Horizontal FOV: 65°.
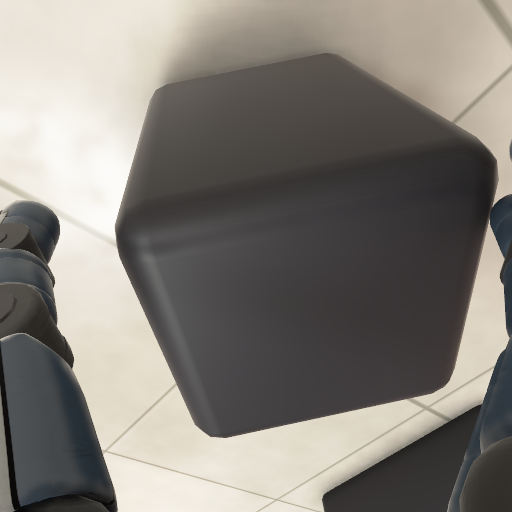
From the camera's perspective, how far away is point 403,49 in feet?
0.872

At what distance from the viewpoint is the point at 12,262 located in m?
0.097

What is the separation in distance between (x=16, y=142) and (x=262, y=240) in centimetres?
24.2

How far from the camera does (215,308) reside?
0.451 feet

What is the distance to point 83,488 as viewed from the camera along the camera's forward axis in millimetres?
54

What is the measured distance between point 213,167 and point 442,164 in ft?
0.239

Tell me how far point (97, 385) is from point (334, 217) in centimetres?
40.8

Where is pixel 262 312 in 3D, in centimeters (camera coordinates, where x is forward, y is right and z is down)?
(14.1, 0.2, 2.0)

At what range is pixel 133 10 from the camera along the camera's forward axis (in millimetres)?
240

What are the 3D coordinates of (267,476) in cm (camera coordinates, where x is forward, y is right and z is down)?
(60.2, 1.7, 33.1)

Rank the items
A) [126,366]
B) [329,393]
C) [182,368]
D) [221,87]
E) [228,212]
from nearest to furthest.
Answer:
[228,212] < [182,368] < [329,393] < [221,87] < [126,366]

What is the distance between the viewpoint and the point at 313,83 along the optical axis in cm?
19.9

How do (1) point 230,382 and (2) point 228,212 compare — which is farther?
(1) point 230,382

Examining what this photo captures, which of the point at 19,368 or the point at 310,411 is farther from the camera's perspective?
the point at 310,411

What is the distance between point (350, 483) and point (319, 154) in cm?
63.3

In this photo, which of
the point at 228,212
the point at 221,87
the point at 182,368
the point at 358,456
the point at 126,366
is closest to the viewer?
the point at 228,212

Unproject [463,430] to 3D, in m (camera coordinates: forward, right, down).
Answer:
(0.527, 0.273, 0.229)

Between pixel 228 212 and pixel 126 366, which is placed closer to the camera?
pixel 228 212

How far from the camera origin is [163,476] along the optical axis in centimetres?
57.6

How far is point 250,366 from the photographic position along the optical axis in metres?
0.158

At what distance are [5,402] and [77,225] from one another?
0.937ft

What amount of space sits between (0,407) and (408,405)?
0.544 meters

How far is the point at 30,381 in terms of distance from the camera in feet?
0.217
